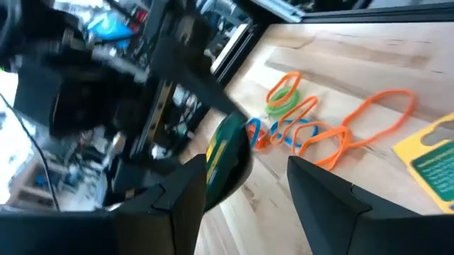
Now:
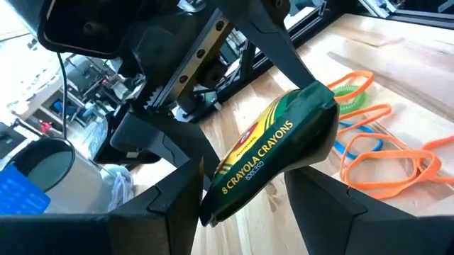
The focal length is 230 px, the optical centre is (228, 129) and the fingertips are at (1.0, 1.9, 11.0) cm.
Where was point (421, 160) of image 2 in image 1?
[343, 134]
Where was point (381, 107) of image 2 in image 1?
[310, 99]
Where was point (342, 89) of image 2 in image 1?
[281, 91]
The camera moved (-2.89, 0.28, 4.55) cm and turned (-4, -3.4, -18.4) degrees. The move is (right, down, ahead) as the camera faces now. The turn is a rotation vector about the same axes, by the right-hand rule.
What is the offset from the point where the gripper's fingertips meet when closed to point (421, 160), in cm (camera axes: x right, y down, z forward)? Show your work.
Match in image 1: (343, 134)
Lens distortion: small
Corrected for the turn = (343, 134) rotated by (4, 3.4, 18.4) degrees = (355, 157)
Disparity in x = 355 - 421 = -66 px
Pixels from centre = 355 - 228 = 127 px
Depth = (focal length × move right - pixels from centre × move ahead) / disparity = (230 × (-2.89) - 127 × 4.55) / (-66) = (-664.7 - 577.85) / (-66) = -1242.55 / (-66) = 18.8 cm
Right of the camera ≈ 16.0 cm
Down from the camera ≈ 2.6 cm
Offset = (right, down, depth) - fingertips = (16.0, 2.6, 18.8) - (1.0, 1.9, 11.0) = (15.0, 0.7, 7.8) cm
Would closing now pinch that exact spot? no
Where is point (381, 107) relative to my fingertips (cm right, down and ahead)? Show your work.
Match in image 1: (310, 99)
Lens distortion: small
Corrected for the turn = (310, 99) rotated by (4, 3.4, 18.4) degrees = (334, 113)
Disparity in x = 334 - 381 = -47 px
Pixels from centre = 334 - 228 = 106 px
Depth = (focal length × move right - pixels from centre × move ahead) / disparity = (230 × (-2.89) - 106 × 4.55) / (-47) = (-664.7 - 482.3) / (-47) = -1147 / (-47) = 24.4 cm
Right of the camera ≈ 16.4 cm
Down from the camera ≈ -2.4 cm
Offset = (right, down, depth) - fingertips = (16.4, -2.4, 24.4) - (1.0, 1.9, 11.0) = (15.4, -4.3, 13.4) cm
Would closing now pinch that exact spot? no
